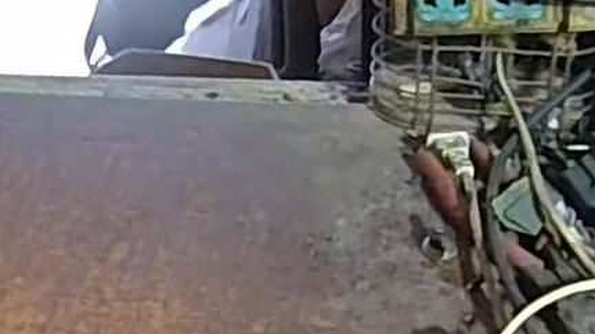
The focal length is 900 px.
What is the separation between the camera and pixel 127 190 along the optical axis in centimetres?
55.3

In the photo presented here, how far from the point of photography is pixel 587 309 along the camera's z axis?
17.80 inches

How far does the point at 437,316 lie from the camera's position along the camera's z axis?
18.26 inches

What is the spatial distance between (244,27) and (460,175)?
56.58 inches

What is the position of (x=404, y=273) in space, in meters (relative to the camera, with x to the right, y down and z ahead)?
(0.059, 0.058, 0.490)

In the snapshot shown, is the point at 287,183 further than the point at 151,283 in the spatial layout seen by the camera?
Yes

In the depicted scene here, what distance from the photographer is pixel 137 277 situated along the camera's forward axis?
48.9 cm

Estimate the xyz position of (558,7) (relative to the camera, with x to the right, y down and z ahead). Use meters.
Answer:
(0.150, -0.092, 0.506)

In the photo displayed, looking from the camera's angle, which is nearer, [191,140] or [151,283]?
[151,283]

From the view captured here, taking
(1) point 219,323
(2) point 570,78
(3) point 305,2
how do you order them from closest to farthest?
(1) point 219,323 → (2) point 570,78 → (3) point 305,2

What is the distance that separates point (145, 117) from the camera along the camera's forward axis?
619 millimetres

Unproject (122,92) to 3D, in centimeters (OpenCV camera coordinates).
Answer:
(-12.7, -5.5, 66.6)

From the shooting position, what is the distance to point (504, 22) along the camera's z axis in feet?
1.697

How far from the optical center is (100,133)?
0.601 meters

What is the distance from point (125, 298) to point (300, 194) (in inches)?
4.93

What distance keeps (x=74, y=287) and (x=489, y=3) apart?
0.278 meters

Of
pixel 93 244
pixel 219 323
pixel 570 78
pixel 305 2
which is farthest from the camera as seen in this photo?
pixel 305 2

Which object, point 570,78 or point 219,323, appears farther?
point 570,78

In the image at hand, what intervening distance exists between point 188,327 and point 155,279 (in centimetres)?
4.1

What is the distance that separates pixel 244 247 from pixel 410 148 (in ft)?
0.451

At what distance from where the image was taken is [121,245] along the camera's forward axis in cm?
51.1

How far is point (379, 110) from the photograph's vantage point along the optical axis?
616 mm

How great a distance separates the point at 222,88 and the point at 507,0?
240 mm
